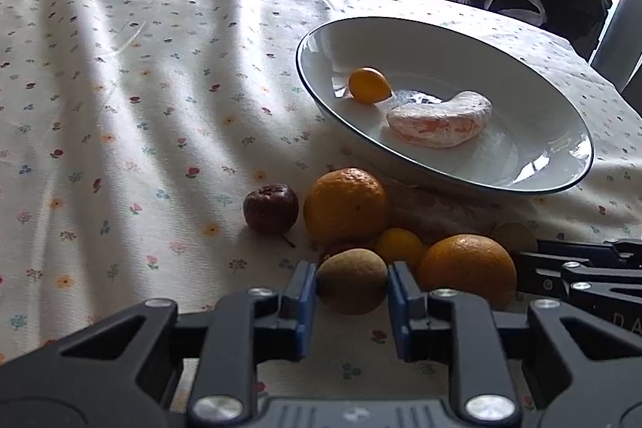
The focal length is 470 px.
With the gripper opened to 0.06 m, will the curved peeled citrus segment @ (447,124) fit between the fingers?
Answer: Yes
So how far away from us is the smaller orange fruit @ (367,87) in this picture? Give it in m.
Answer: I'd estimate 0.309 m.
